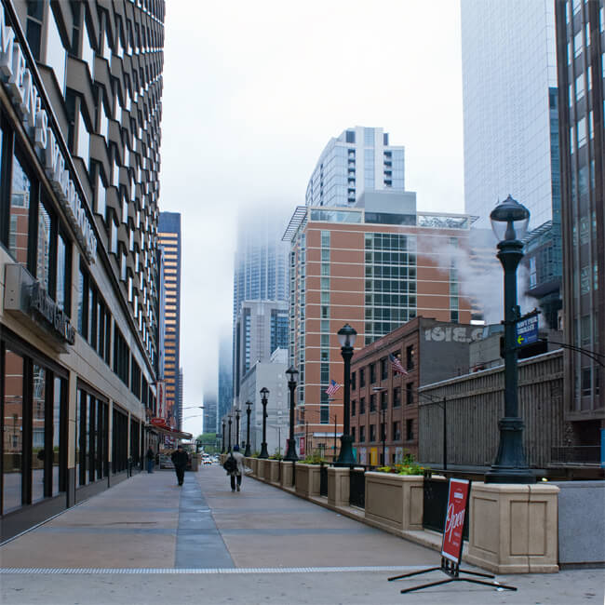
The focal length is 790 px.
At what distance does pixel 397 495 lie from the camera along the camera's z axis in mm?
14836

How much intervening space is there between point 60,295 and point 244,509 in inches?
291

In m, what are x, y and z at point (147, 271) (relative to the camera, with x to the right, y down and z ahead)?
(-12.39, -2.49, 63.00)

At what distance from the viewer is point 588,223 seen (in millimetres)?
52969

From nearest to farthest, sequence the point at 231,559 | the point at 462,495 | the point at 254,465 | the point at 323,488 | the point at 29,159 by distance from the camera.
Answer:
the point at 462,495
the point at 231,559
the point at 29,159
the point at 323,488
the point at 254,465

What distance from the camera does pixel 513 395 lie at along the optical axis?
11586 mm

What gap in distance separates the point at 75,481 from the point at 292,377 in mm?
13190

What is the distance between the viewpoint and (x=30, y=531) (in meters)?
15.3

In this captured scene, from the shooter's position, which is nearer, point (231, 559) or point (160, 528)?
point (231, 559)

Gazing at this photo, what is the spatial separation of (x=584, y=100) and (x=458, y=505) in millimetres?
50376

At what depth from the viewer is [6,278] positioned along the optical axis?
490 inches

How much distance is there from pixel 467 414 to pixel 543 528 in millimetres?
49633

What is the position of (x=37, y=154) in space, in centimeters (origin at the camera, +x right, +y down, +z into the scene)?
(-501, -281, 1490)

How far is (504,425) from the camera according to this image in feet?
37.1

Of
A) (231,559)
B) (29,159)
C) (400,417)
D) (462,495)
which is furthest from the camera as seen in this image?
(400,417)

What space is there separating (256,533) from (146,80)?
41.9 metres

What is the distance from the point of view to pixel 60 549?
41.4ft

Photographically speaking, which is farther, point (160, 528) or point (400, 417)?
point (400, 417)

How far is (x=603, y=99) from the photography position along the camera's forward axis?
171ft

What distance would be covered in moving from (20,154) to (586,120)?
4743 centimetres

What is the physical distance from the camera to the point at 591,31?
53406mm

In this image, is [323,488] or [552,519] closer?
[552,519]

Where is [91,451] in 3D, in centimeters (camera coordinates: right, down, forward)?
(-716, 508, 2677)
